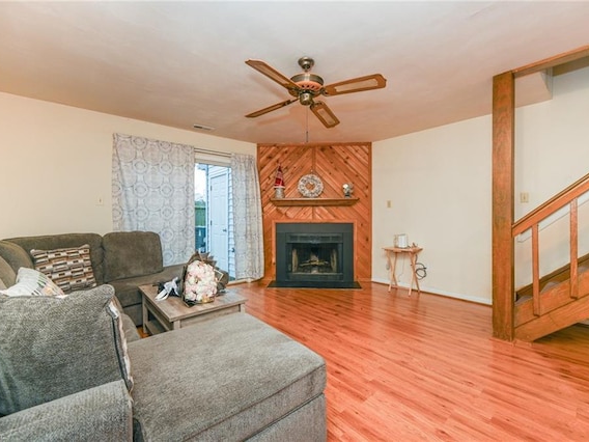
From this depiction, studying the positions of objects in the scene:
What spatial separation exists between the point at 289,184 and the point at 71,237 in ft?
10.1

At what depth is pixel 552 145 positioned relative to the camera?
115 inches

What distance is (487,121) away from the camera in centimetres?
336

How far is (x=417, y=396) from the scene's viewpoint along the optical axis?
1.73 meters

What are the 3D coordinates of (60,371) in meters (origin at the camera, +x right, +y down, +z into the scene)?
(-0.72, 0.47, 0.86)

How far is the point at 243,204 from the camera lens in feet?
15.1

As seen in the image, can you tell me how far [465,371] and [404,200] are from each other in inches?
108

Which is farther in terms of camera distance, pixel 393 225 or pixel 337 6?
pixel 393 225

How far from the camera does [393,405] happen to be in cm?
167

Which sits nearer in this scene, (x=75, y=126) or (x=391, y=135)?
(x=75, y=126)

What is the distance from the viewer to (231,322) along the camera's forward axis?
1699 millimetres

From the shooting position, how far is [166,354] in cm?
133

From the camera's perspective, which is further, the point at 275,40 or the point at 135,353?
the point at 275,40

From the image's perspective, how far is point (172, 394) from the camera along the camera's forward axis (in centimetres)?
103

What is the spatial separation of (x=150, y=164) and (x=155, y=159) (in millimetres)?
92

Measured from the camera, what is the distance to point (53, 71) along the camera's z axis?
2.38m

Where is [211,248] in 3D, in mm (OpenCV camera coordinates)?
(-1481, 488, 4907)

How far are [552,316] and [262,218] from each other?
387 centimetres

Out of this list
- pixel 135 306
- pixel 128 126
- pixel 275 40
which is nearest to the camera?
pixel 275 40

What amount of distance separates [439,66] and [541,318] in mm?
2302

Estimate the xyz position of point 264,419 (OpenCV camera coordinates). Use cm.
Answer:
(-12, 82, 113)

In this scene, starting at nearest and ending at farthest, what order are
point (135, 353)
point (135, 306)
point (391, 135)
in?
point (135, 353)
point (135, 306)
point (391, 135)

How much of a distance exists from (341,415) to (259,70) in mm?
2153
